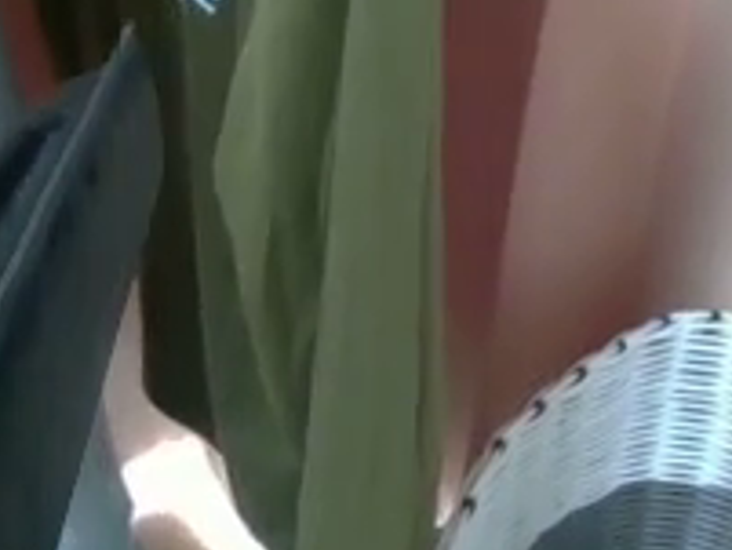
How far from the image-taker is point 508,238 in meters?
0.886

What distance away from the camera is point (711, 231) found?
0.840 m

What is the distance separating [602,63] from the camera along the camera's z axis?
2.473 ft

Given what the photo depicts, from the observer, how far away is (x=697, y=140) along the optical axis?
2.571ft

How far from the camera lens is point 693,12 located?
714mm

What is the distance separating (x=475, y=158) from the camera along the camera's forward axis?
83.2cm

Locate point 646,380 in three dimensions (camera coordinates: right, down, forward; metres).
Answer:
(0.197, 0.074, 0.826)

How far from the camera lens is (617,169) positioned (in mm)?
813

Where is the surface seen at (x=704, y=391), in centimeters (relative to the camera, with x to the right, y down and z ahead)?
(24.7, 8.5, 85.4)

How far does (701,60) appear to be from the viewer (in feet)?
2.421

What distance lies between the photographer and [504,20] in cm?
74.6

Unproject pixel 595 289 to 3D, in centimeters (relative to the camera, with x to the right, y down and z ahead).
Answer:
(17.7, 1.1, 90.1)
